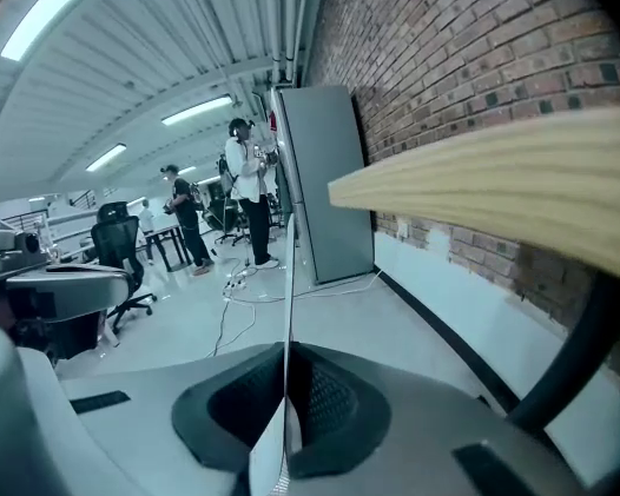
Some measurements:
What depth would a depth sensor at the camera report for the spot at pixel (437, 301)? A rough figure will do. Don't use digits. Answer: seventy-nine centimetres
Which is more close to camera, the spot at pixel (380, 236) or the spot at pixel (195, 103)? Answer: the spot at pixel (380, 236)
Q: distance between the spot at pixel (380, 236) and the spot at pixel (322, 150)? A rough figure will do. Don't use digits. Answer: seventy-seven centimetres
Guess how far the spot at pixel (152, 139) is from the lens. A rough figure will do. Don't use digits. Answer: two hundred sixty-nine centimetres
